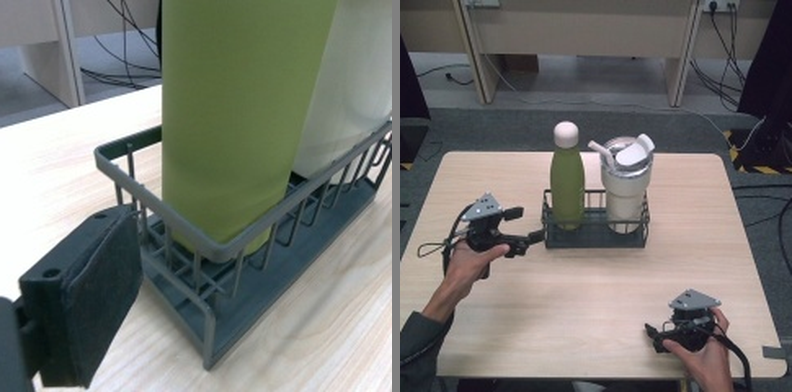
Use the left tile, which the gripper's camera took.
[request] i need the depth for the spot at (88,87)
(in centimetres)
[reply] 196.6
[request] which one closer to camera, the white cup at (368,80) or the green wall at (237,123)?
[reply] green wall
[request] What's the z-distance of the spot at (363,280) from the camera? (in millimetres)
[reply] 254
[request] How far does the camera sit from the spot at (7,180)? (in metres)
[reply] 0.331
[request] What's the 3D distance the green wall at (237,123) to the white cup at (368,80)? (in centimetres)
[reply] 11.5
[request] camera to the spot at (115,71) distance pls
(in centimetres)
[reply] 213.1
